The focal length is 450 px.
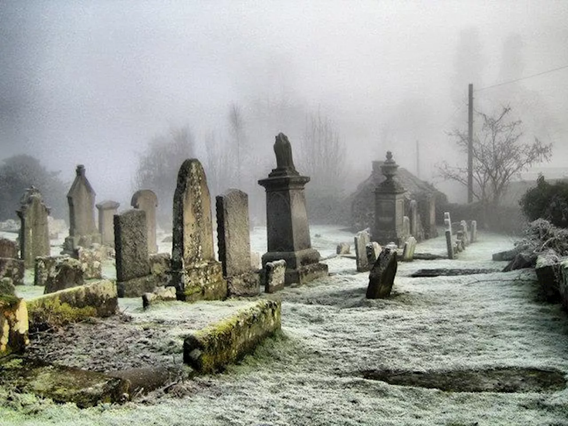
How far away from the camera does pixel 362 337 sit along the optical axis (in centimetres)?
476

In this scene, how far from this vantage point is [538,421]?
260cm

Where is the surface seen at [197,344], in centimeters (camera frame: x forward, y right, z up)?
(338, -65, -99)

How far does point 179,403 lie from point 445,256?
1255 centimetres

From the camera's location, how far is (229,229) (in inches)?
317

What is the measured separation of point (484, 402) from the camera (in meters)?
2.94

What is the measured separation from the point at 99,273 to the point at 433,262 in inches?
356

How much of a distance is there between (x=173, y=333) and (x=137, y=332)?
43 cm

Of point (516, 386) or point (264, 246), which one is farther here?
point (264, 246)

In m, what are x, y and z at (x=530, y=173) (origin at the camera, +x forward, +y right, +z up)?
(59.91, 33.16, 5.27)

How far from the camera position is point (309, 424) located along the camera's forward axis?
2.59 metres

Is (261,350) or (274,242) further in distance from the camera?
(274,242)

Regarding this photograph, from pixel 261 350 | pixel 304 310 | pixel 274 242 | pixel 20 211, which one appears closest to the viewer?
pixel 261 350

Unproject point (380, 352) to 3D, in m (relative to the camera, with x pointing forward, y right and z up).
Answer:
(4.23, 0.92, -1.32)

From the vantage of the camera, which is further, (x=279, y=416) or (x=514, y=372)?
(x=514, y=372)

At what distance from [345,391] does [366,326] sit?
211 cm

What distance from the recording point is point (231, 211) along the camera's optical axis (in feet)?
26.7

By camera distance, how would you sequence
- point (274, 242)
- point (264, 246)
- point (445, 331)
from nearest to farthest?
point (445, 331) → point (274, 242) → point (264, 246)

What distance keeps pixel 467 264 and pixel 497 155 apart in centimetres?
1912

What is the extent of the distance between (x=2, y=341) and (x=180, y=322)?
5.63ft

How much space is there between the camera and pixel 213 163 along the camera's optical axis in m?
58.3

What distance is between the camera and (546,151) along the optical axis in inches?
1074

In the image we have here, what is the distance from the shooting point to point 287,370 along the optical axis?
12.2ft
